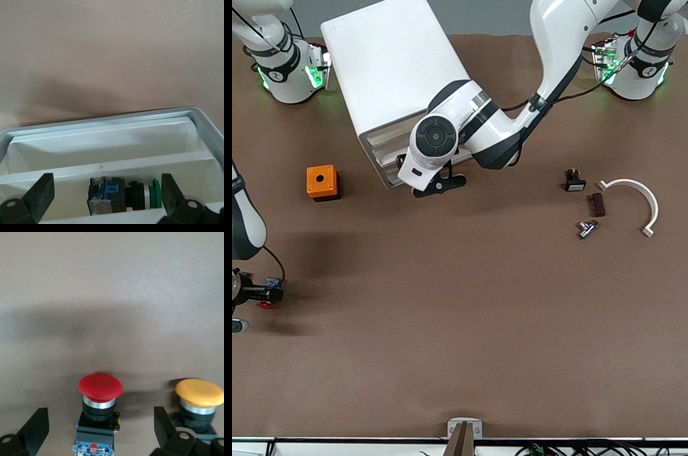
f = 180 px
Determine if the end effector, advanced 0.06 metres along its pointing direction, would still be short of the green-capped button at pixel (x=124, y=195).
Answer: no
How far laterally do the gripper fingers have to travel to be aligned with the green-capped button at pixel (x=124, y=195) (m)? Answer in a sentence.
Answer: Laterally, the green-capped button at pixel (x=124, y=195) lies away from the gripper tips by 0.016 metres right.
